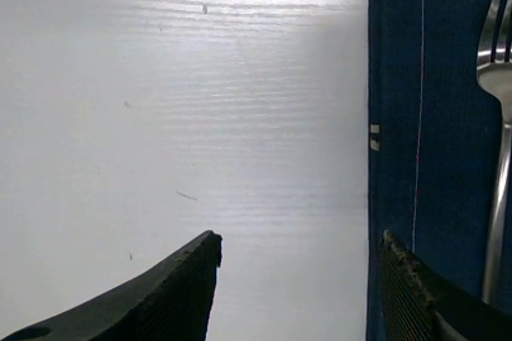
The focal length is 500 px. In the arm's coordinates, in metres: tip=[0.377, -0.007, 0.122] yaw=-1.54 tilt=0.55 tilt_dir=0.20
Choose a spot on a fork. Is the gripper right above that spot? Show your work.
Fork: pixel (505, 142)
Going straight down, the gripper lands at: (326, 144)
Offset right in the image ≈ 0.086 m
Offset up in the image ≈ 0.006 m
Image right, in the arm's axes = (cos(yaw), sin(yaw)) = (cos(-1.54), sin(-1.54)) = (0.031, -1.000)
Image up, in the arm's axes = (-sin(yaw), cos(yaw)) = (1.000, 0.031)
Move = offset right · image right + offset up · image up = 0.086 · (0.031, -1.000) + 0.006 · (1.000, 0.031) = (0.009, -0.086) m
Target = tip + move = (0.377, -0.007) + (0.009, -0.086) = (0.386, -0.093) m
Length of the move = √(0.009² + (-0.086)²) = 0.086 m
Lined up (within 0.02 m)? 0.086 ≥ 0.02, so no
